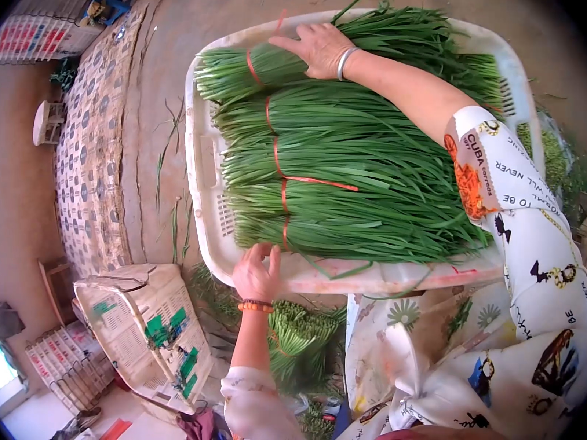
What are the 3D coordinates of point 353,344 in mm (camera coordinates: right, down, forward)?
(117, 240, 378)

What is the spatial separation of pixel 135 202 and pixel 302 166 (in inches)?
36.09

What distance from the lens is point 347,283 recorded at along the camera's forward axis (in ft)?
1.12

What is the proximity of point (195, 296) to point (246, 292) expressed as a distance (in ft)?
2.35

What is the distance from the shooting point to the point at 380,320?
0.34 m

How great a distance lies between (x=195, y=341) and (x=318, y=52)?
1116 millimetres

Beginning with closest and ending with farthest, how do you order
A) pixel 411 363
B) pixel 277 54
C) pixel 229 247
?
pixel 411 363, pixel 277 54, pixel 229 247

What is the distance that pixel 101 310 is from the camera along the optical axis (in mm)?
698

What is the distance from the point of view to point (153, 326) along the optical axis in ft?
2.00

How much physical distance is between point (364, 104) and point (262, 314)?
37.1 centimetres

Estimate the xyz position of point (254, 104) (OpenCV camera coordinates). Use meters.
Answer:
(-0.072, -0.217, 0.380)

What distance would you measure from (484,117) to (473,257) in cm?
30.7

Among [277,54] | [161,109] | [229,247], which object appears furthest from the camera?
[161,109]

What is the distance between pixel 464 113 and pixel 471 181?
60 millimetres

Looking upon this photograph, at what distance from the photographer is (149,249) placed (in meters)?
0.93

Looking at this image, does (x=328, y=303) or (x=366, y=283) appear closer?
(x=366, y=283)

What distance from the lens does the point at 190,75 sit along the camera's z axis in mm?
325

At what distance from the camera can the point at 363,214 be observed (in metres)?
0.38

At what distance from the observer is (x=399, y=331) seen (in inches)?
9.64

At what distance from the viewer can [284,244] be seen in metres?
0.44

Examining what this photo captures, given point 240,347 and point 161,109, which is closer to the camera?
point 240,347

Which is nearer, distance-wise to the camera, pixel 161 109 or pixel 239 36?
pixel 239 36

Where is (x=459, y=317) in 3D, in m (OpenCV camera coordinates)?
(0.376, 0.217, 0.369)
